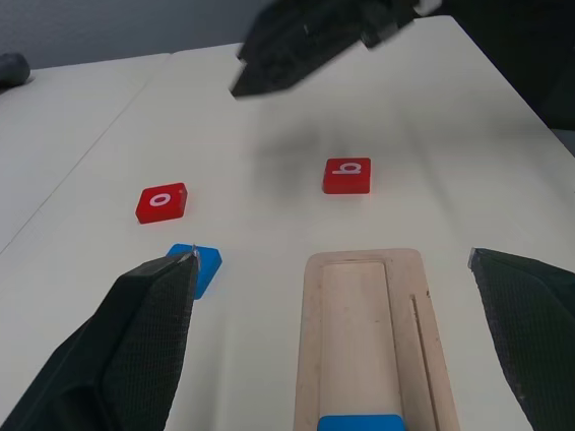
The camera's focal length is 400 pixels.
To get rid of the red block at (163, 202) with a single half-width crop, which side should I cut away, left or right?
Left.
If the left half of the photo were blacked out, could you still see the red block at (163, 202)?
No.
